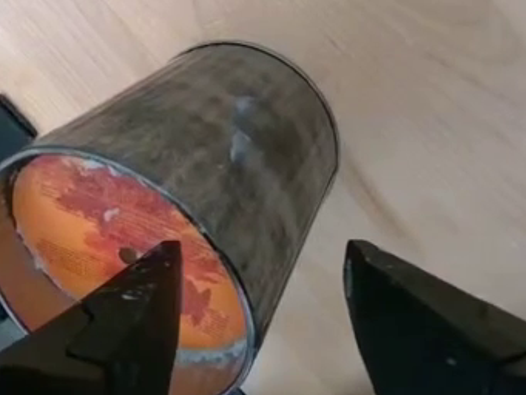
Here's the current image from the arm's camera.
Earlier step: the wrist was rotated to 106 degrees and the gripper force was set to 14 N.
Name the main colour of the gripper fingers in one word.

Black

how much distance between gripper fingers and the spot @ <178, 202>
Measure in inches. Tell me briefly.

1 in away.

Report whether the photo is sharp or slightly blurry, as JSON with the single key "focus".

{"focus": "slightly blurry"}

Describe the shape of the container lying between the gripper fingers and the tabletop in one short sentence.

The container is a cylinder.

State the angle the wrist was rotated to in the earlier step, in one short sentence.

The wrist was rotated to 106 degrees.

